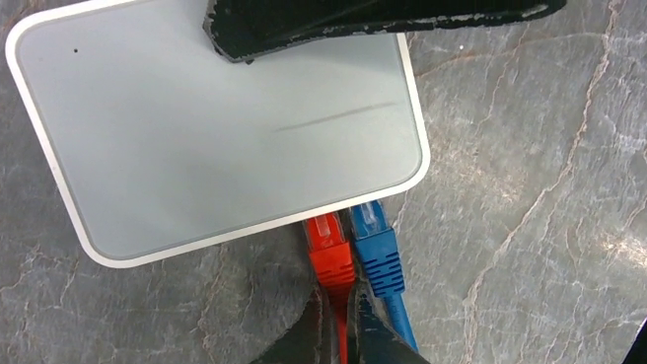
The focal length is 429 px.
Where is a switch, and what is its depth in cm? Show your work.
Location: (208, 128)
Opposite edges: (44, 152), (408, 50)
Size in the image = sqrt((408 - 44)^2 + (152 - 50)^2) = 378 px
Real size ≈ 10.3 cm
Distance = focal length * real size / size in the image = 429 * 10.3 / 378 = 11.7 cm
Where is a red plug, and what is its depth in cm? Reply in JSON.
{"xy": [328, 252], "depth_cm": 13.6}
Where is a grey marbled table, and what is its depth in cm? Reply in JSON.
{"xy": [563, 196], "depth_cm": 15.8}
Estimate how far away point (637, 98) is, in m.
0.154
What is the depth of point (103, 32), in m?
0.110
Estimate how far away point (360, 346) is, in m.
0.089
